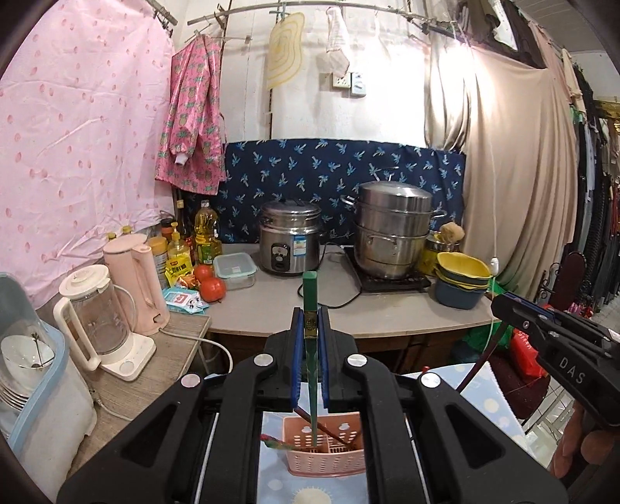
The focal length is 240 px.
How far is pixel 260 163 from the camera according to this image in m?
1.011

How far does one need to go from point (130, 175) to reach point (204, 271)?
19.07 inches

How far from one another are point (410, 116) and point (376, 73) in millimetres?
291

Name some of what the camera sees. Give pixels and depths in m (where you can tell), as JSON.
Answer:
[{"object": "blender jug", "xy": [101, 326]}, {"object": "steel steamer pot", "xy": [393, 229], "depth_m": 0.742}, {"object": "pink utensil basket", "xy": [328, 463]}, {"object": "rice cooker", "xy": [291, 242], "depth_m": 0.843}, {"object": "dish rack", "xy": [27, 372]}, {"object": "green chopstick", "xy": [310, 295], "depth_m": 0.109}]

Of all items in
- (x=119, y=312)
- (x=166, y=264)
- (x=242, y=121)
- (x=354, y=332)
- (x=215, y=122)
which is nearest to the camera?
(x=119, y=312)

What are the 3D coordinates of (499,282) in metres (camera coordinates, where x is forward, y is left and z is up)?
(1.086, -1.128, -0.186)

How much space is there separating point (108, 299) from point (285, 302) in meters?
0.526

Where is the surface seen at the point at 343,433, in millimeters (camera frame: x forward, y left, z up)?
(308, -55, -301)

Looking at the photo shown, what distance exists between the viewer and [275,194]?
1.072 m

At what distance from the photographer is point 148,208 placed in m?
0.818

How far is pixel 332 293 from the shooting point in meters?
0.816

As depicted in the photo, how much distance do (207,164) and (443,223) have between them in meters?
1.120

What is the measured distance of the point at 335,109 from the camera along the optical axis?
40.17 inches

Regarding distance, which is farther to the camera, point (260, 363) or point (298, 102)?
point (298, 102)

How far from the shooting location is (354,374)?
71mm

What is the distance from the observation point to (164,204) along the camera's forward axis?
0.876 metres

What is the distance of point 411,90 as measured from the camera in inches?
38.16

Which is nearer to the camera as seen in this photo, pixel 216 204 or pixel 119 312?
pixel 119 312
